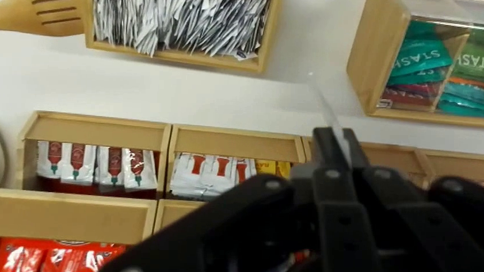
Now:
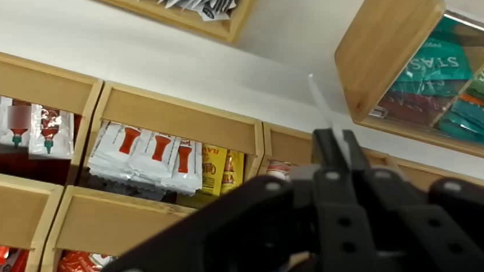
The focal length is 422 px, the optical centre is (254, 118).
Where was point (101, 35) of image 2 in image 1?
[165, 88]
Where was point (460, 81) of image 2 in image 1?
[444, 67]
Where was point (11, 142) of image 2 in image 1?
[110, 182]
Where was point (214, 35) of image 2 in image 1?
[247, 69]
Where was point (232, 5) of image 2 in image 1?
[257, 45]
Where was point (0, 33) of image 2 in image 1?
[94, 101]
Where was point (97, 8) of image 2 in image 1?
[164, 67]
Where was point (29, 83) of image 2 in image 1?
[119, 135]
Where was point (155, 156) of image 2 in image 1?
[219, 173]
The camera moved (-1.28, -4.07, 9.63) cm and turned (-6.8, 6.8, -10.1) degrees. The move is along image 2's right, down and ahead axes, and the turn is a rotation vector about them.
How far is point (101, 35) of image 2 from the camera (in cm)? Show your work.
In image 1: (165, 88)
Lens distortion: small
Corrected for the turn = (165, 88) rotated by (6.8, -6.8, 10.1) degrees = (121, 15)
Parallax in x = 121 - 101 = 20 px
Pixels from centre = 121 - 254 = -133 px
Depth = (focal length * move right - pixels from centre * move ahead) / parallax = (422 * (-1.28) - (-133) * 9.63) / 20 = (-540.16 - (-1280.79)) / 20 = 740.63 / 20 = 37.0 cm
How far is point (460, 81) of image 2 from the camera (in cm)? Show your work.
In image 1: (444, 67)
Lens distortion: small
Corrected for the turn = (444, 67) rotated by (6.8, -6.8, 10.1) degrees = (399, 48)
Parallax in x = 399 - 460 = -61 px
Pixels from centre = 399 - 254 = 145 px
Depth = (focal length * move right - pixels from centre * move ahead) / parallax = (422 * (-1.28) - 145 * 9.63) / (-61) = (-540.16 - 1396.35) / (-61) = -1936.51 / (-61) = 31.7 cm
